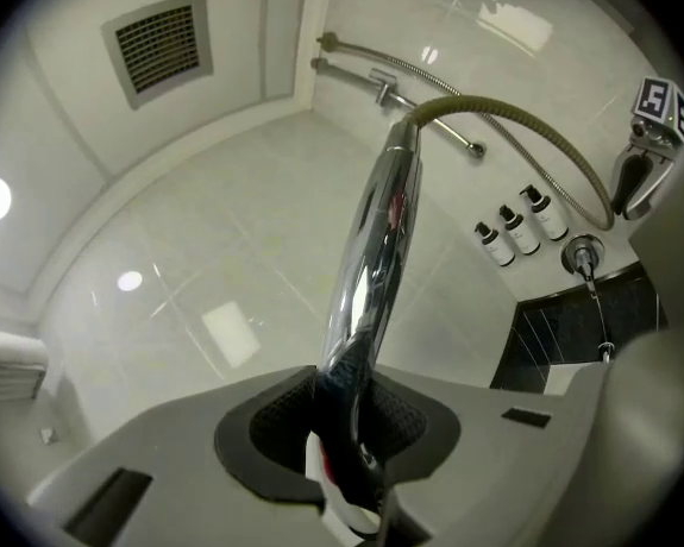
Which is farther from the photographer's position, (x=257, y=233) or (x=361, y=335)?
(x=257, y=233)

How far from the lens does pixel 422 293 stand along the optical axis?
1.490ft

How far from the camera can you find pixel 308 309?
14.67 inches

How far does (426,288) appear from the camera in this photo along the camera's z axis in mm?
462

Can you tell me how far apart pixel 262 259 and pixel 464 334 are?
574 mm

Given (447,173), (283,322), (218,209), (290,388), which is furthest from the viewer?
(447,173)

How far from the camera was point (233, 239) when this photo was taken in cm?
38.0

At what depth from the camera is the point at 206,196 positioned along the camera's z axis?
1.298ft

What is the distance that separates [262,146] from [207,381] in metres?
0.682

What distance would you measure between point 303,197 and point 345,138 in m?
0.368

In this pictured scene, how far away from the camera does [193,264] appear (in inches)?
13.30

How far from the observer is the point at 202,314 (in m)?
0.314

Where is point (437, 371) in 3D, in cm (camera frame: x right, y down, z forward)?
(24.2, 24.8, 39.4)

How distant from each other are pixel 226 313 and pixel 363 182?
1.732 ft

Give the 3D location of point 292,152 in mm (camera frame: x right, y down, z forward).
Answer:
(-162, -400, 513)

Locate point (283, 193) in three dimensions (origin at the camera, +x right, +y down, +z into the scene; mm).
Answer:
(-159, -221, 453)

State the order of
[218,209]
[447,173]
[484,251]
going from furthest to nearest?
[484,251] > [447,173] > [218,209]

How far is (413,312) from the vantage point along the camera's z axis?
42.9cm

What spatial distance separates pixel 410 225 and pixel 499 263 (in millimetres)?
615

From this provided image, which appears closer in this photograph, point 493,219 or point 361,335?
point 361,335

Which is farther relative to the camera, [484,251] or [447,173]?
[484,251]

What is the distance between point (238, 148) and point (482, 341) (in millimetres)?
999

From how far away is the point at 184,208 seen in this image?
0.370 metres
